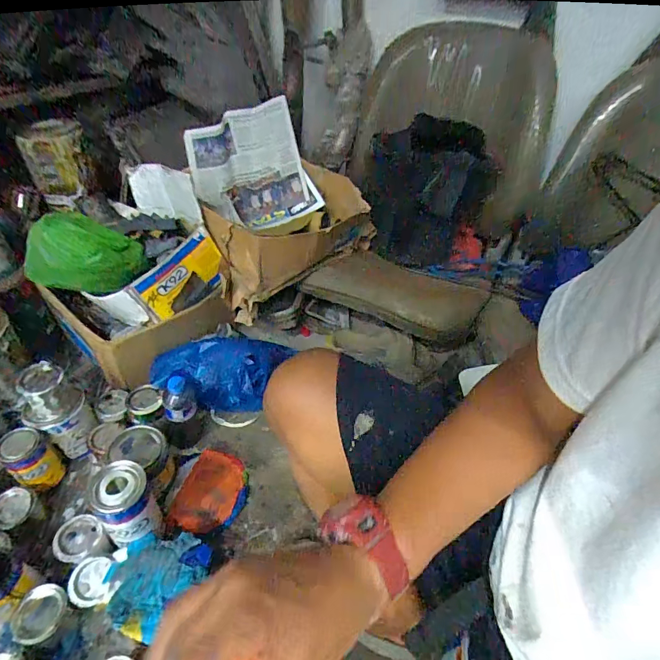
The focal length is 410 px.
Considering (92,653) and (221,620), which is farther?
(92,653)

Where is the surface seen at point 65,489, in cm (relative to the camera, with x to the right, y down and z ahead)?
(-52.3, 31.6, 81.1)

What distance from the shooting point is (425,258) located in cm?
109.2

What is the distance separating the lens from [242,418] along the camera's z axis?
953 millimetres

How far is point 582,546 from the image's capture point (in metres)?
0.303

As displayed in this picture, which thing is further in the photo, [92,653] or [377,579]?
[92,653]

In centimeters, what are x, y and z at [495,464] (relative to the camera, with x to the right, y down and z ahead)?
(14.5, 11.8, 36.0)

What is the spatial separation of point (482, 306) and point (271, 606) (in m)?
0.886

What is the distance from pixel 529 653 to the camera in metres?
0.299

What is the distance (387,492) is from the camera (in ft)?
1.207

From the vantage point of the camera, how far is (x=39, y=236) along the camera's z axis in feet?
2.720

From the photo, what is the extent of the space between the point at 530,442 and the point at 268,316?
816 mm

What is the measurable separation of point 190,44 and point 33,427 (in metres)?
1.086

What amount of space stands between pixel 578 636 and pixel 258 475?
2.221ft

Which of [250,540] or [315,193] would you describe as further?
[315,193]

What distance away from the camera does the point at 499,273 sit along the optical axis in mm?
1140

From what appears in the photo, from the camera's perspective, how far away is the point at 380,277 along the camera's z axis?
1092mm

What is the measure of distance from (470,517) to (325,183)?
84.0 cm

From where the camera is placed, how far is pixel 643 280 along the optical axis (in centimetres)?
26.0

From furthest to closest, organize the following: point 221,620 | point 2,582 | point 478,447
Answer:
point 2,582 → point 478,447 → point 221,620

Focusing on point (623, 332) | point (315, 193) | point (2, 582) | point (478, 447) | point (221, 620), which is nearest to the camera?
point (221, 620)

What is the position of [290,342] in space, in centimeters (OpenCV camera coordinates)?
(-11.3, 3.5, 118.3)

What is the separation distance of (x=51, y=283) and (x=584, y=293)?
0.972 metres
